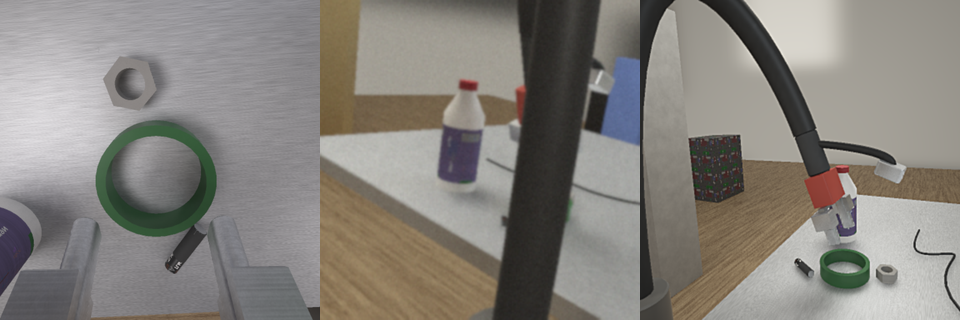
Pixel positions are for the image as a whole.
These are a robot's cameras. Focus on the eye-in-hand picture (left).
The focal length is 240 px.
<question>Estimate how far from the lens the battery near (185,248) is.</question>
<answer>20.7 centimetres</answer>
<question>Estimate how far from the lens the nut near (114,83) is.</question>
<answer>16.1 centimetres</answer>
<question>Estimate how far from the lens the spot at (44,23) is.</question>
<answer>16.5 centimetres</answer>
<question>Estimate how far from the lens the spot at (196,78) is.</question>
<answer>17.7 centimetres</answer>
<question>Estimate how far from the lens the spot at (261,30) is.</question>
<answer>16.8 centimetres</answer>
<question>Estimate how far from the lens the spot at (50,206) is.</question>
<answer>20.8 centimetres</answer>
